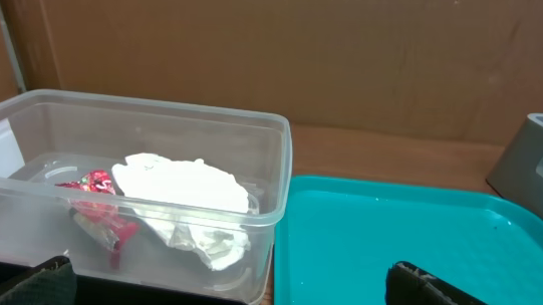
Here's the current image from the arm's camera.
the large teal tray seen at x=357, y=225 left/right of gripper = Right
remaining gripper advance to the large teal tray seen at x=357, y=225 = 0.226 m
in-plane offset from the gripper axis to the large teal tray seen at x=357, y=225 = 0.141 m to the right, 0.156 m down
